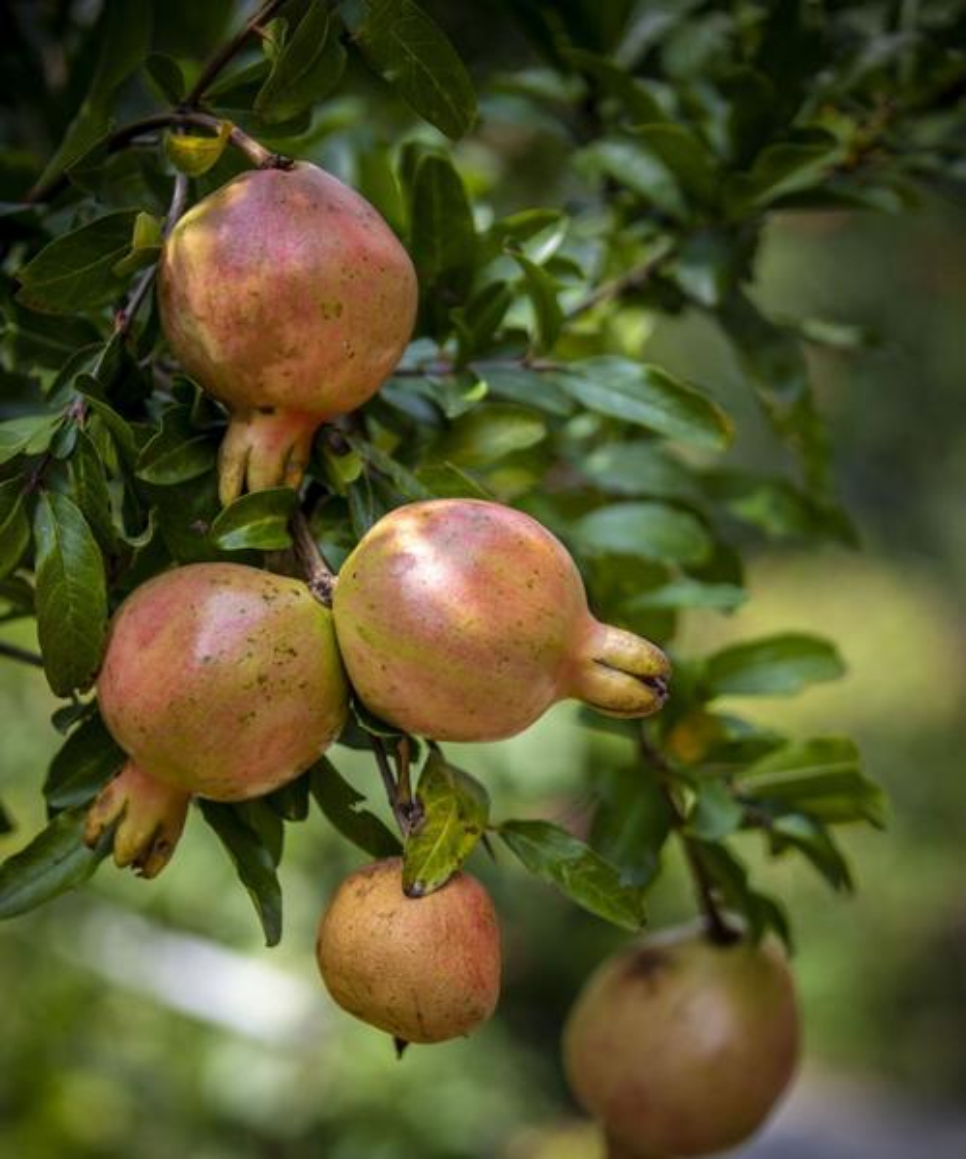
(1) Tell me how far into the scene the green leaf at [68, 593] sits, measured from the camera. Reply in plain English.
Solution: 0.705 metres or so.
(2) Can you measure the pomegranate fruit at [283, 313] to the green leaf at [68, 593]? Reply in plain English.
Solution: roughly 0.109 metres
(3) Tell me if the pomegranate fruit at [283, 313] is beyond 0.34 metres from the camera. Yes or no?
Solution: Yes.
